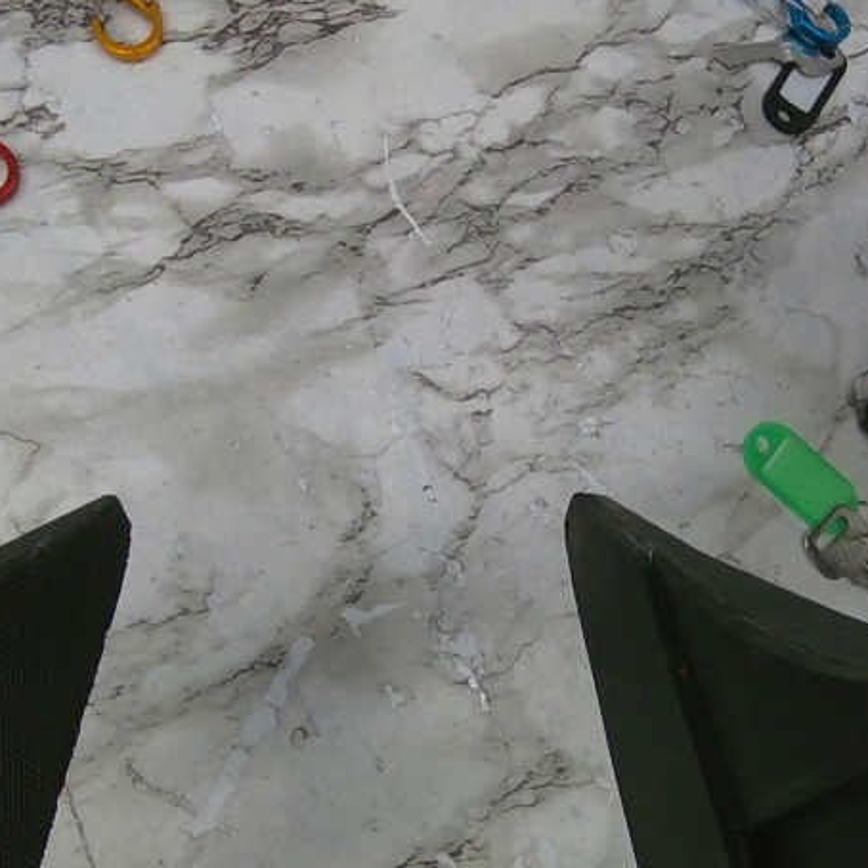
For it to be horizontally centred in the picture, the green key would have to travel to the left.
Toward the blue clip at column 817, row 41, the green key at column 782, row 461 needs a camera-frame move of 3.0 centimetres right, 16.4 centimetres up and 2.9 centimetres forward.
